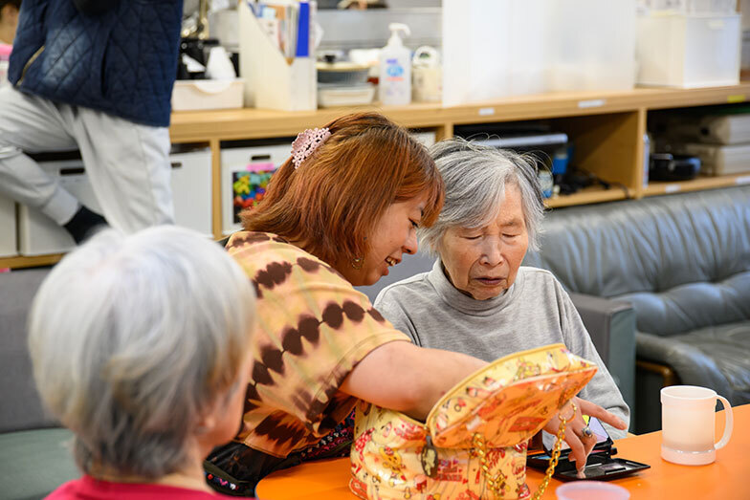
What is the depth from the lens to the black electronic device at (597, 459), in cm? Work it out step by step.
Opposite edges: (526, 465), (649, 465)
True size parallel to the image plane ≈ 18.7 cm
Size in the image = 649 − 526 = 123 px
Focal length ≈ 940 px
Depth = focal length × true size ÷ size in the image = 940 × 18.7 ÷ 123 = 142.9 cm
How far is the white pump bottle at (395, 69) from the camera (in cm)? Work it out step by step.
Opposite edges: (395, 22), (395, 105)
True size parallel to the image plane ≈ 29.0 cm
Size in the image = 105 − 22 = 83 px
Depth = focal length × true size ÷ size in the image = 940 × 29.0 ÷ 83 = 328.4 cm
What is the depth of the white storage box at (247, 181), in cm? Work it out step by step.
Opposite edges: (227, 148), (227, 235)
True size parallel to the image plane ≈ 27.6 cm
Size in the image = 235 − 148 = 87 px
Depth = focal length × true size ÷ size in the image = 940 × 27.6 ÷ 87 = 298.2 cm
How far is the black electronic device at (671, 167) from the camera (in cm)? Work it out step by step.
Opposite edges: (649, 167), (700, 167)
True size parallel to the image plane ≈ 22.1 cm
Size in the image = 700 − 649 = 51 px
Depth = focal length × true size ÷ size in the image = 940 × 22.1 ÷ 51 = 407.3 cm
